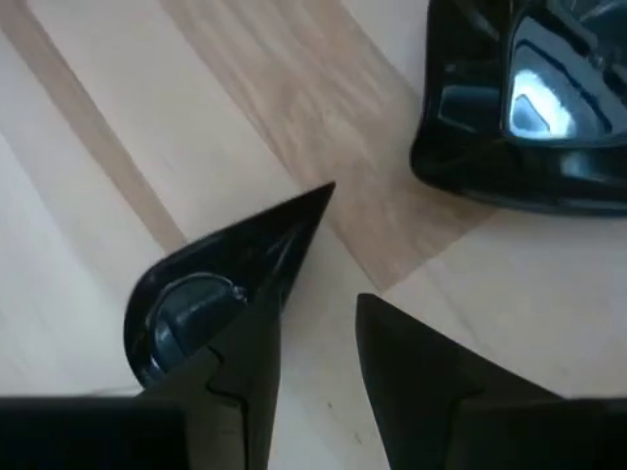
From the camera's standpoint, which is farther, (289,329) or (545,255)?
(289,329)

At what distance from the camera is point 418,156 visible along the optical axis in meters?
0.116

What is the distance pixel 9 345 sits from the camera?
18.2cm

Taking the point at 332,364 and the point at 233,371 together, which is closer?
the point at 233,371

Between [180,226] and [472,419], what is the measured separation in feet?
0.410

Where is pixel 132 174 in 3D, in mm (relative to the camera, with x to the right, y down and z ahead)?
(-71, -24, 162)

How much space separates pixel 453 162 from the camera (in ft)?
0.369

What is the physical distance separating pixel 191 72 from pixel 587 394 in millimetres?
163

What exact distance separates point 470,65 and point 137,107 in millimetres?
119

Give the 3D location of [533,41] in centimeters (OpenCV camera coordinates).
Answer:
(5.3, -4.7, 10.7)

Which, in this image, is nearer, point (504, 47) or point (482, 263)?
point (504, 47)

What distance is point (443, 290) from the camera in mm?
133

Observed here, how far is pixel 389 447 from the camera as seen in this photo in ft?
0.280

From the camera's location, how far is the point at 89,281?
6.67 inches

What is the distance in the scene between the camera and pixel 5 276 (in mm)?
182

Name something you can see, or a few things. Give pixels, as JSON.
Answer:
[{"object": "teardrop-shaped plate", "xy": [208, 294]}]

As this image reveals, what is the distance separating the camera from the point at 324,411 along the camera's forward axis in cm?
14.5

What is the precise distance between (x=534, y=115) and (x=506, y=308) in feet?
0.181
